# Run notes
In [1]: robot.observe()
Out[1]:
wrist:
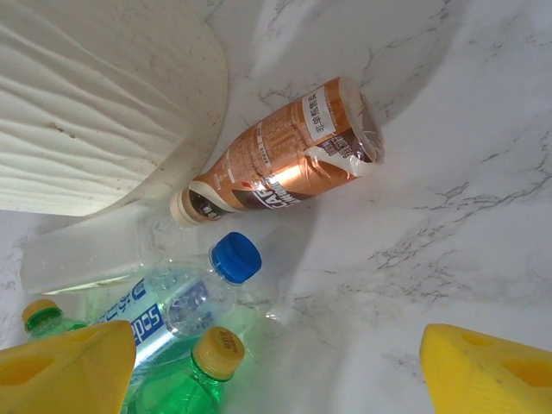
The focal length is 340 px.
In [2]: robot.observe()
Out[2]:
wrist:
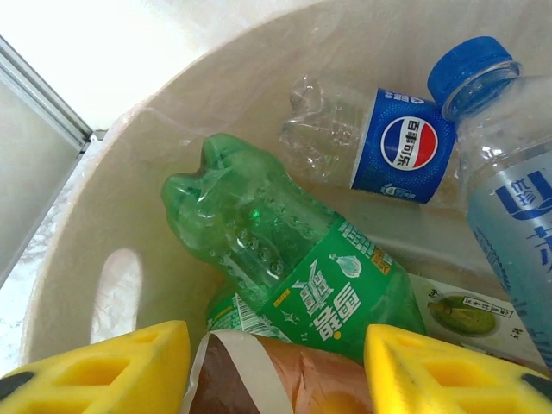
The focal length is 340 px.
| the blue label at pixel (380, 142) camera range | 174 mm. |
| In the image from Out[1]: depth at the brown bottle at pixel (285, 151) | 191 mm. |
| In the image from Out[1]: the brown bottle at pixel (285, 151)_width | 54 mm. |
